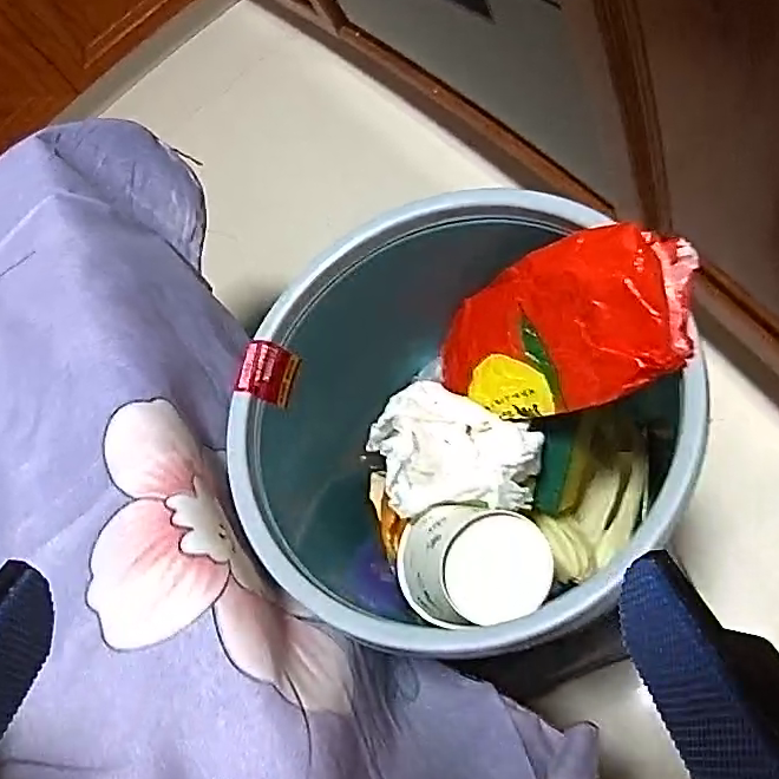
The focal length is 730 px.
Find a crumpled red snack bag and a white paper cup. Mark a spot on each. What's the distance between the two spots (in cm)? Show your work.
Crumpled red snack bag: at (583, 325), depth ≈ 32.2 cm
White paper cup: at (480, 564), depth ≈ 30.9 cm
Difference across the image ≈ 11.8 cm
Depth difference = 32.2 - 30.9 = 1.3 cm
Total distance = sqrt(difference across the image^2 + depth difference^2) = sqrt(11.8^2 + 1.3^2) = 11.9 cm
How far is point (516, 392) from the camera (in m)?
0.37
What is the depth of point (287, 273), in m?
1.04
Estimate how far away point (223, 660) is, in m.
0.26
